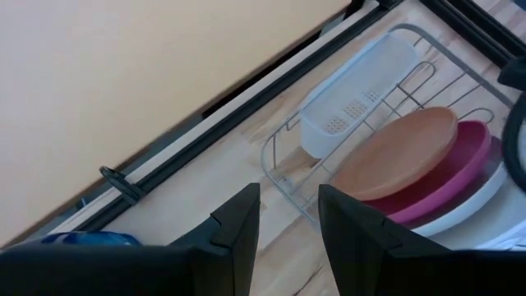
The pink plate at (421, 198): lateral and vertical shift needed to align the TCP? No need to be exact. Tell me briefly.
It needs 16cm right and 9cm down.
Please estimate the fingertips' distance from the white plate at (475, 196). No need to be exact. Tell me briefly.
Estimated at 26cm.
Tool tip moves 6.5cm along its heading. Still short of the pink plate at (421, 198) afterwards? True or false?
true
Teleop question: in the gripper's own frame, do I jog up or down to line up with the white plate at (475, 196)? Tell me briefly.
The gripper should go down.
